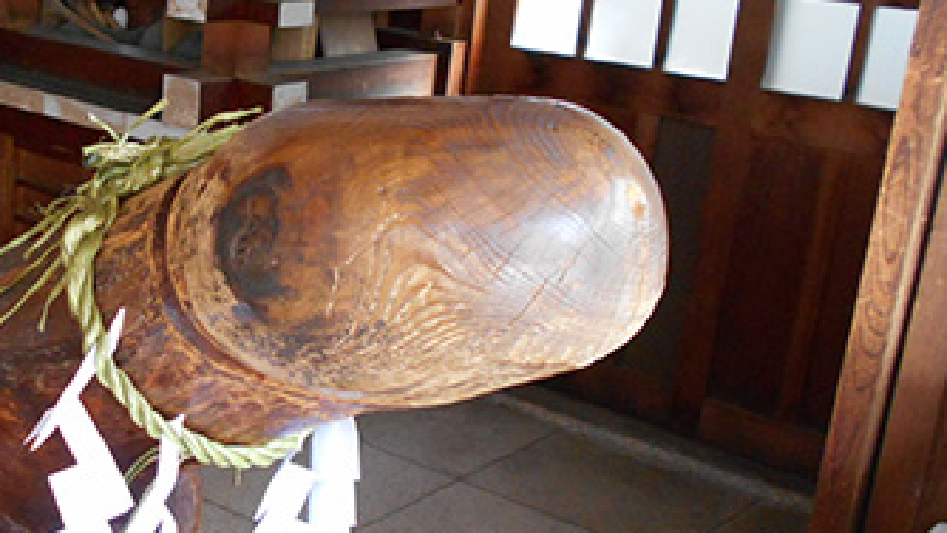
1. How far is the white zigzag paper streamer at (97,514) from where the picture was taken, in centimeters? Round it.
Around 258 cm.
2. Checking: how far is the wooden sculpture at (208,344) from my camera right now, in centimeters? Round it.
Around 248 cm.
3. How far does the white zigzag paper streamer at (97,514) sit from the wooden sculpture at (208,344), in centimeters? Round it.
Around 29 cm.
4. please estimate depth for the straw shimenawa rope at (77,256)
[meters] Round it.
Around 2.59 m.
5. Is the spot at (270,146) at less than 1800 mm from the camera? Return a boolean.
False
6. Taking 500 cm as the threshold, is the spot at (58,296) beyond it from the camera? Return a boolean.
False
